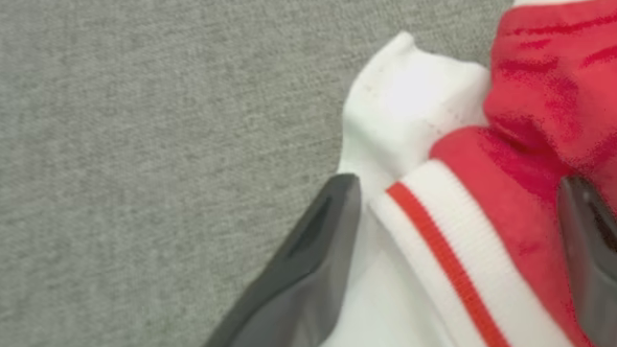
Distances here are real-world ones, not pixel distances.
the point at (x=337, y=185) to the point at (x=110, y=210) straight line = 5.0 cm
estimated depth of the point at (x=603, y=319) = 7.1 cm
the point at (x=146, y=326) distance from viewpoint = 10.4 cm
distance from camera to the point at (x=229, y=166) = 11.9 cm
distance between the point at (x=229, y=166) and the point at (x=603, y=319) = 8.2 cm
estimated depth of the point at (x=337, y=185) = 9.9 cm
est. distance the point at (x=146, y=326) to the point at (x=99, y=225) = 2.5 cm
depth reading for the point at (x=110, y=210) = 11.9 cm
